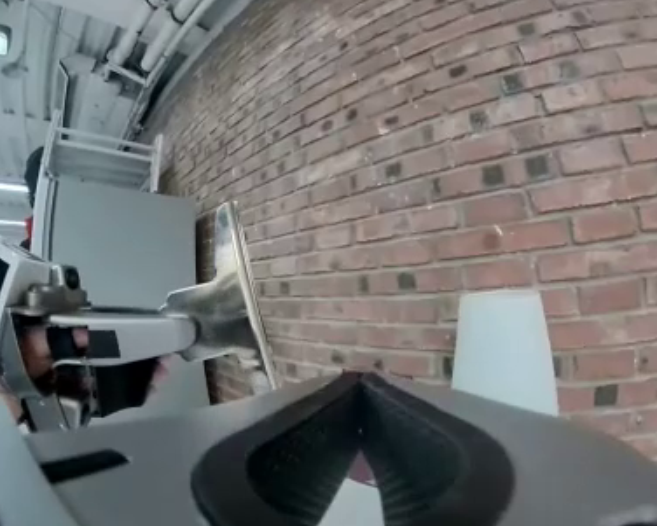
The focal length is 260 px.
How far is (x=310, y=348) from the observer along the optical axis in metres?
0.692

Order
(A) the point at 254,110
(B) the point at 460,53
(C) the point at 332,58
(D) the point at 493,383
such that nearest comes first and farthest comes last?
(D) the point at 493,383, (B) the point at 460,53, (C) the point at 332,58, (A) the point at 254,110

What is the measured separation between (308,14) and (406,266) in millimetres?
913

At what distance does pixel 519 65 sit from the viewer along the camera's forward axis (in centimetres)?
34.7

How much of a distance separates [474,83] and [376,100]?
0.227 m

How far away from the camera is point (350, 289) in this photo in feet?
1.989

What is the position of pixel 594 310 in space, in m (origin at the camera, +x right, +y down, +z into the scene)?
(0.424, 0.085, 0.303)

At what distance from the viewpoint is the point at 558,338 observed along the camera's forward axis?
1.121 feet

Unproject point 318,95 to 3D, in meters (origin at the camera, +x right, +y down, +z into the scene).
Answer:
(-0.035, -0.469, 0.661)

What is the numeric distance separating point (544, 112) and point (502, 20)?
0.242 meters

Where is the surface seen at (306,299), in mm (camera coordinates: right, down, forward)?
(-58, 97, 695)

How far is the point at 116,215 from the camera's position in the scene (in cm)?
74.2

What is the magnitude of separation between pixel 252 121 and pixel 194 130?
1.809 ft

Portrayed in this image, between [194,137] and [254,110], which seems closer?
[254,110]

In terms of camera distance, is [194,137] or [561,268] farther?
[194,137]

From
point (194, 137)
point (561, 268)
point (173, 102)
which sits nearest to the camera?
point (561, 268)

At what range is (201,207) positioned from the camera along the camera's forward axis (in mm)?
1092

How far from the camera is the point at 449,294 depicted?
463 mm

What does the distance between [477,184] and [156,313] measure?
0.502m

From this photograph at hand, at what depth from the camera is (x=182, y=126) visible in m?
1.322

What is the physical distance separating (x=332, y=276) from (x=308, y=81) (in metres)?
0.580

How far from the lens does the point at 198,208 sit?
111.5cm

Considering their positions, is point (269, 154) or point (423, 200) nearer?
point (423, 200)
